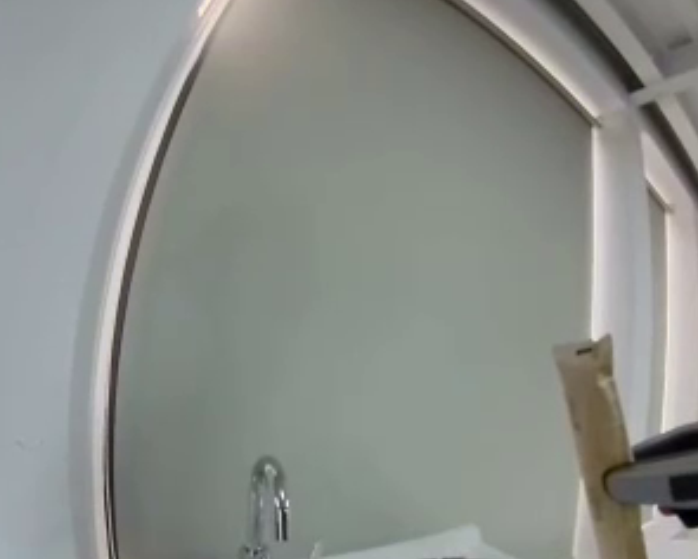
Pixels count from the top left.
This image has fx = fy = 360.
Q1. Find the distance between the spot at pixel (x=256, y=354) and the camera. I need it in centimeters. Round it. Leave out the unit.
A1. 67

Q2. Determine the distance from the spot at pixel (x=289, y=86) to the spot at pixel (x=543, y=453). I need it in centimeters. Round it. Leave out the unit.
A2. 128

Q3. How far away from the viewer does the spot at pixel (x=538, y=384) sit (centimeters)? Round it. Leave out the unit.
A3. 101

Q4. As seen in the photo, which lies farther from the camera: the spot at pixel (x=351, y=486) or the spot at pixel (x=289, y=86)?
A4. spot at pixel (x=289, y=86)

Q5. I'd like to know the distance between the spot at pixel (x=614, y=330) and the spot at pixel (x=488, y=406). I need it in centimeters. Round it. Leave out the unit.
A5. 76

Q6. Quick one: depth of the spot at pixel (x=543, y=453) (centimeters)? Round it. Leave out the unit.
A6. 96

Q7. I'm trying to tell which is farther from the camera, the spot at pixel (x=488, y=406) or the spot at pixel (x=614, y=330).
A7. spot at pixel (x=614, y=330)

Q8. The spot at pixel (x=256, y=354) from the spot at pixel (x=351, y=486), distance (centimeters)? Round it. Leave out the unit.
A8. 34

